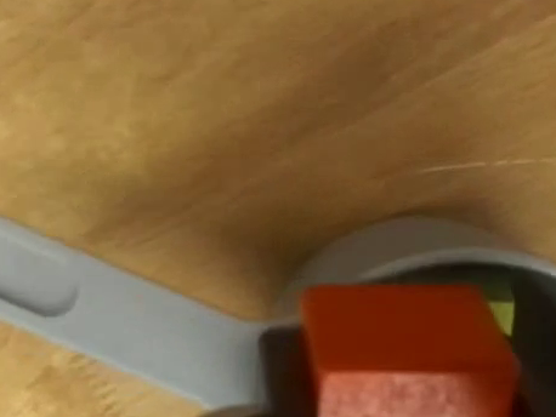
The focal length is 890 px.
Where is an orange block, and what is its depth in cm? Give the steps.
Location: (412, 359)
Edges: (318, 404), (511, 404)
Span in the image = 511 - 318 = 193 px
Real span ≈ 3.1 cm
Distance from the camera = focal length · real span / span in the image = 890 · 3.1 / 193 = 14.3 cm
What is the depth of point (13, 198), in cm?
21.1
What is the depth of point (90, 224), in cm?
21.5
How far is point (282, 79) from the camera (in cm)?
20.8
